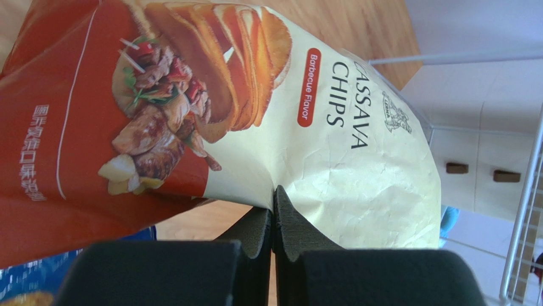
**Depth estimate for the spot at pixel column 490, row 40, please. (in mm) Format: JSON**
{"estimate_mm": 526}

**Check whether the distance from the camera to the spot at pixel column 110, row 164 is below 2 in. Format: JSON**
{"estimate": false}

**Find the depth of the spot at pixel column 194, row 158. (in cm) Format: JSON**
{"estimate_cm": 10.8}

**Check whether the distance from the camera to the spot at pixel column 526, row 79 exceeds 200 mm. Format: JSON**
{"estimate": true}

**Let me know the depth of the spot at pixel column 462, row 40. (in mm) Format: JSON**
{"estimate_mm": 556}

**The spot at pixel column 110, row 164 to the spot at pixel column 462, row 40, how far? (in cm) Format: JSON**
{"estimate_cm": 67.9}

